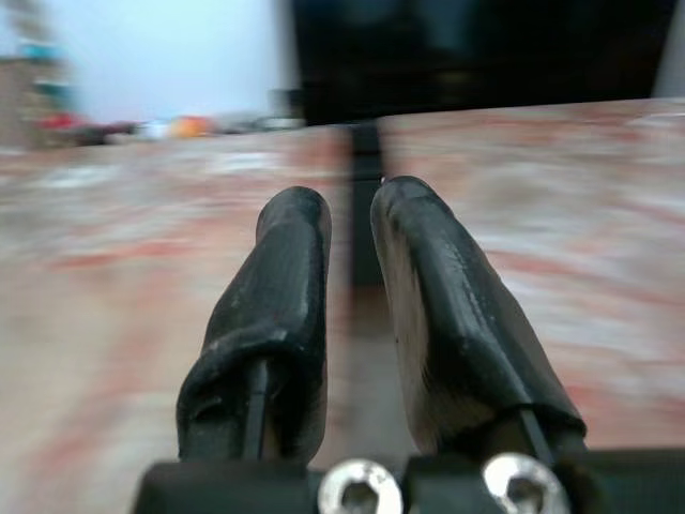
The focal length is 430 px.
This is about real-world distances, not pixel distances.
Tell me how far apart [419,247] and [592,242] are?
0.368m

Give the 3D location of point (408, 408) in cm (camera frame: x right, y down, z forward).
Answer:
(1.3, 3.0, 8.3)

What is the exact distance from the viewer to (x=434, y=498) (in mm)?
53

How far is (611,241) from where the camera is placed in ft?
1.227

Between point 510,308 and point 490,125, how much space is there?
0.879 metres

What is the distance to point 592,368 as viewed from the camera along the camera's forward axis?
0.251 metres

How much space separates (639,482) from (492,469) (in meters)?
0.018

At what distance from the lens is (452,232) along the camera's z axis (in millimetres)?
73

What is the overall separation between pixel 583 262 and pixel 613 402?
0.148 meters

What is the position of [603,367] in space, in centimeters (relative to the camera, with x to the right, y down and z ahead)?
(15.2, 6.7, 25.0)

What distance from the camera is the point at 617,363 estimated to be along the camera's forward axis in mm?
251

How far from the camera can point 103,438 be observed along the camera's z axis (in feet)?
0.749

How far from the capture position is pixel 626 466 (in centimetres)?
5.7

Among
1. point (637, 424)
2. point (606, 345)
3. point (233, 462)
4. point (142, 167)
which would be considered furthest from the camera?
point (142, 167)

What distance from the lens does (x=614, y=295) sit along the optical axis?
12.13 inches

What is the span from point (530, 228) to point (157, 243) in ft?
1.215

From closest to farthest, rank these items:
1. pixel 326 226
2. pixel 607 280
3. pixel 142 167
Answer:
pixel 326 226 → pixel 607 280 → pixel 142 167

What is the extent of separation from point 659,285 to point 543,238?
9.9 centimetres

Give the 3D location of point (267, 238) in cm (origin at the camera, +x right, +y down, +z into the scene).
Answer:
(-1.3, -0.2, 7.6)

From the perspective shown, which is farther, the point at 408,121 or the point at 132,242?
the point at 408,121

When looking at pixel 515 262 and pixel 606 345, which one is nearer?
pixel 606 345

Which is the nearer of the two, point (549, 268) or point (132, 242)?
point (549, 268)

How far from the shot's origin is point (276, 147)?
2.770 ft
